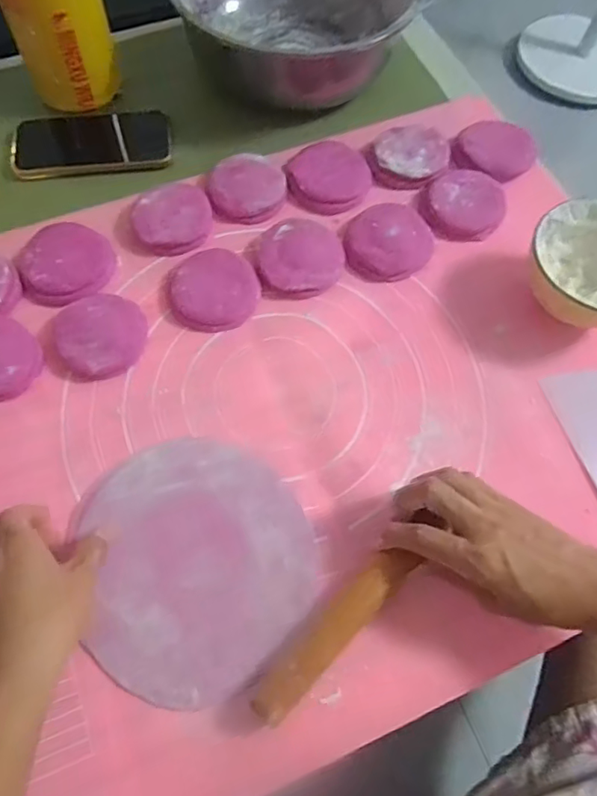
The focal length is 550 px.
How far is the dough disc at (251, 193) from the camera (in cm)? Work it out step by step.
Edges: (205, 188), (287, 188)
Actual span: about 7.9 cm
Apparent span = 287 - 205 = 82 px
Distance = focal length * actual span / apparent span = 550 * 7.9 / 82 = 53.0 cm
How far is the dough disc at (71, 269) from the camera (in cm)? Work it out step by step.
Edges: (14, 263), (116, 263)
Actual span: about 9.2 cm
Apparent span = 116 - 14 = 102 px
Distance = focal length * actual span / apparent span = 550 * 9.2 / 102 = 49.6 cm
